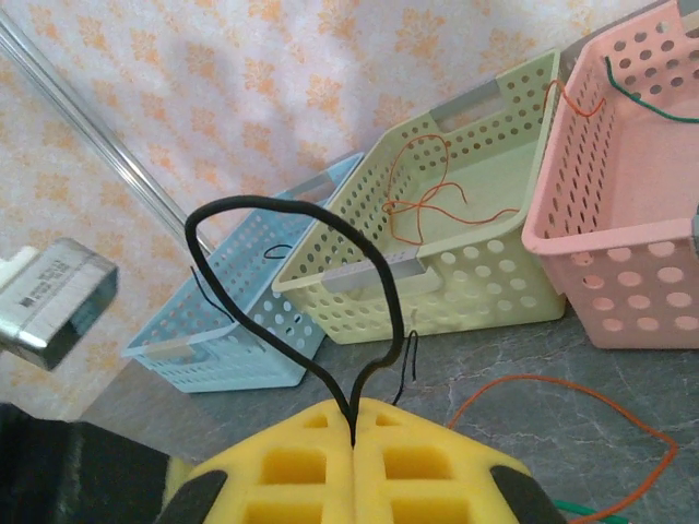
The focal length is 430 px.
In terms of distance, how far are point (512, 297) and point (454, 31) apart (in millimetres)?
314

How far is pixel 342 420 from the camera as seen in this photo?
8.0cm

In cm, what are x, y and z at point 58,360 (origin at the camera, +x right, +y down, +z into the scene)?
(-11.4, 3.9, 16.3)

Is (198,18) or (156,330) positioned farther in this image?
(198,18)

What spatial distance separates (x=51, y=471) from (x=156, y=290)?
2.320ft

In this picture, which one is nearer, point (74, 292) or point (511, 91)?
point (74, 292)

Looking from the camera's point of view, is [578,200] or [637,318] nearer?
[637,318]

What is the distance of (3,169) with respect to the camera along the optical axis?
64.0 centimetres

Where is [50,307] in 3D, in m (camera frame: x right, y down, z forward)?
(-0.107, 0.017, 0.150)

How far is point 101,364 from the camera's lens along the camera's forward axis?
2.243 feet

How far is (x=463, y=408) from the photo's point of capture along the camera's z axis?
0.25 m

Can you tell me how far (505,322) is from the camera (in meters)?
0.28

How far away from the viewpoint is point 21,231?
2.103ft

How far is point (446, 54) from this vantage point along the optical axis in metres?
0.45

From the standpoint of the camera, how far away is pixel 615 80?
1.215 feet

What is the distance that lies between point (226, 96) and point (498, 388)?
1.769ft

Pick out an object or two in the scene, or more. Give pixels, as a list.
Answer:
- looped black cable (388,317)

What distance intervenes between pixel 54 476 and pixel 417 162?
0.48 meters
